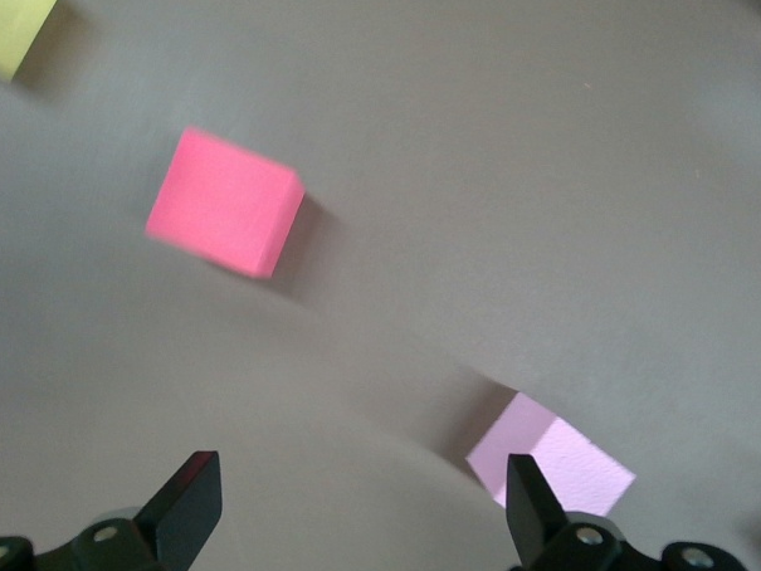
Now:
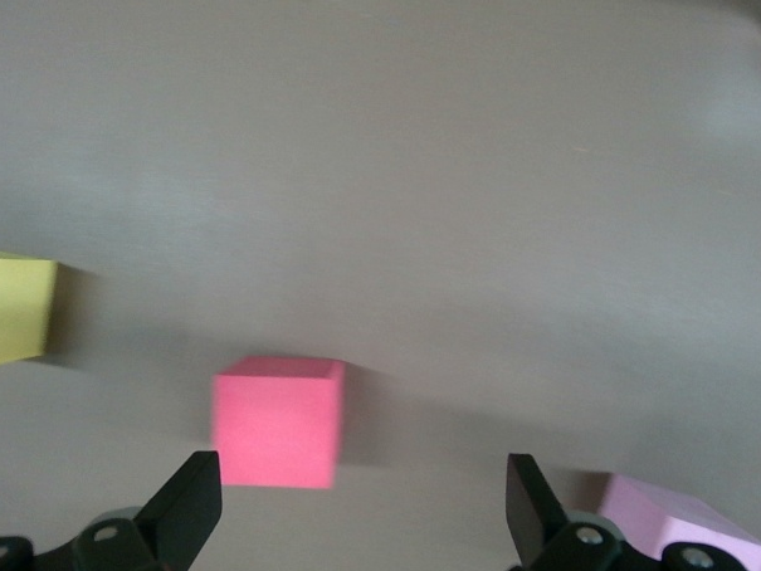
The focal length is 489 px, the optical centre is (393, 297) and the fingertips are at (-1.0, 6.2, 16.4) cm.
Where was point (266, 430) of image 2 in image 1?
[212, 197]
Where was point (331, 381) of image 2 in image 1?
[291, 173]
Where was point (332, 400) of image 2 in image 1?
[286, 192]
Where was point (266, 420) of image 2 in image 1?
[215, 188]
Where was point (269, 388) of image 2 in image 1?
[230, 159]
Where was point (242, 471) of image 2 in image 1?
[175, 225]
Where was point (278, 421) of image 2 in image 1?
[227, 193]
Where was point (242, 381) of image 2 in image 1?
[206, 145]
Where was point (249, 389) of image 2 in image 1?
[210, 155]
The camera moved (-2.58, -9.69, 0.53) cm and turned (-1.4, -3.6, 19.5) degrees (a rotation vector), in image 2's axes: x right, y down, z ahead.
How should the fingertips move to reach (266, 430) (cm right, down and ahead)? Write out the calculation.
In image 1: (212, 197)
Lens distortion: small
Without the rotation = (212, 197) rotated by (1.4, 3.6, -19.5) degrees = (221, 247)
Parallax in y = 247 - 430 = -183 px
Pixels from centre = 247 - 297 = -50 px
Depth = (focal length * move down - pixels from centre * move ahead) / parallax = (489 * (-9.69) - (-50) * 0.53) / (-183) = (-4738.41 - (-26.5)) / (-183) = -4711.91 / (-183) = 25.7 cm
Right of the camera: about -6.8 cm
Down from the camera: about 7.1 cm
From the fingertips = (right, down, depth) - fingertips = (-6.8, 7.1, 25.7) - (-1.0, 6.2, 16.4) = (-5.8, 0.9, 9.3) cm
Is that point where the fingertips would close? no
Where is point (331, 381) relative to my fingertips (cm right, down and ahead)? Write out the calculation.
In image 1: (291, 173)
Lens distortion: small
Without the rotation = (291, 173) rotated by (1.4, 3.6, -19.5) degrees = (285, 198)
Parallax in y = 198 - 381 = -183 px
Pixels from centre = 198 - 297 = -99 px
Depth = (focal length * move down - pixels from centre * move ahead) / parallax = (489 * (-9.69) - (-99) * 0.53) / (-183) = (-4738.41 - (-52.47)) / (-183) = -4685.94 / (-183) = 25.6 cm
Right of the camera = (x - centre x) * depth / focal length = (331 - 393) * 25.6 / 489 = -3.2 cm
Down from the camera = (y - centre y) * depth / focal length = (381 - 297) * 25.6 / 489 = 4.4 cm
From the fingertips = (right, down, depth) - fingertips = (-3.2, 4.4, 25.6) - (-1.0, 6.2, 16.4) = (-2.2, -1.8, 9.2) cm
Is that point where the fingertips would close? no
